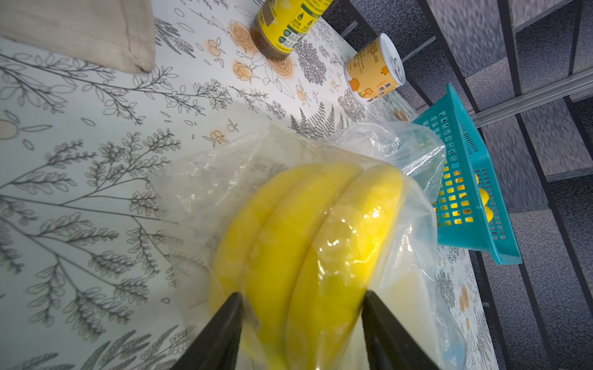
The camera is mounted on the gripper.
- What is the Euclidean distance from the gripper fingertips to the banana at (338, 266), in millimeters? No need to be exact. Leave out the unit.
= 31
- Is the pointing axis of your fingers within 50 millimeters of the limp bag at (346, 244)? Reply YES or NO.
= YES
- Looking at this photo, what's the depth of the limp bag at (346, 244), in millimeters? No need to be exact. Leave out the unit.
= 81
